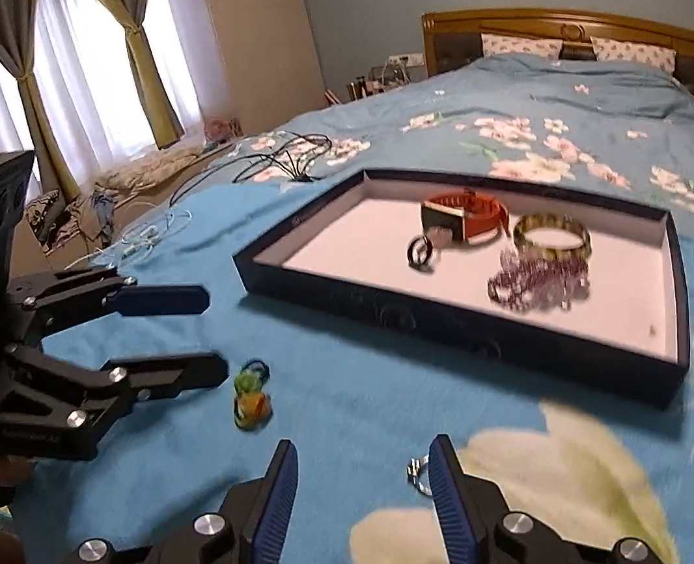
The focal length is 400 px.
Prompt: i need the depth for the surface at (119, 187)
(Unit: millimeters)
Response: 1981 millimeters.

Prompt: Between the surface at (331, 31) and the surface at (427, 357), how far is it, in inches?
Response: 120.2 inches.

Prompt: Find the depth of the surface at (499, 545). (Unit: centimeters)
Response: 6.5 centimeters.

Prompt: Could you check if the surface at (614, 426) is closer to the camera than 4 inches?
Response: No.

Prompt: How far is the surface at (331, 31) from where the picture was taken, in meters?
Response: 2.567 meters.

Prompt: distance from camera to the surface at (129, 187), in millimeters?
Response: 1987 millimeters.

